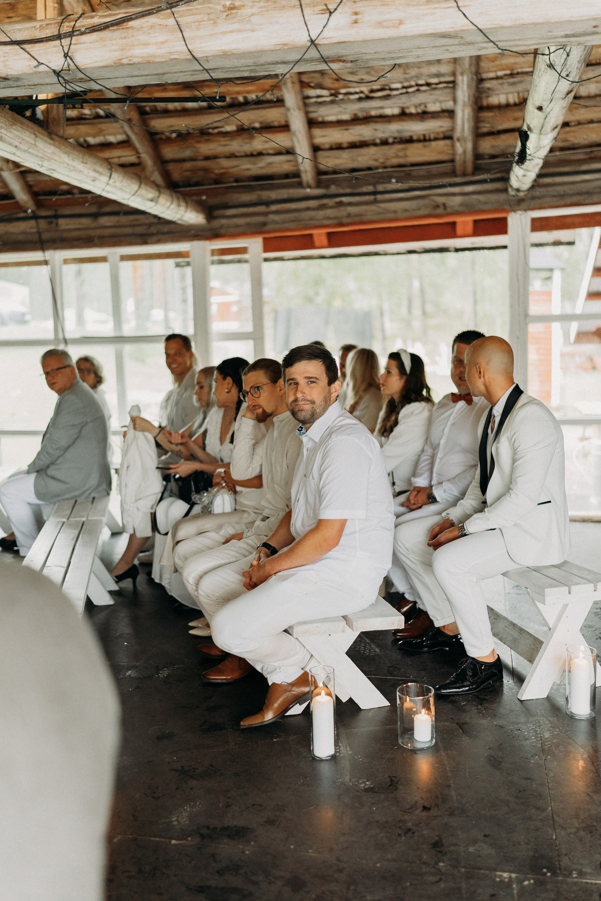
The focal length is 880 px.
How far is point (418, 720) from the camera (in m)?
2.631
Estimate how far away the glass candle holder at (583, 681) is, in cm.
285.1
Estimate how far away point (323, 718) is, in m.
2.601
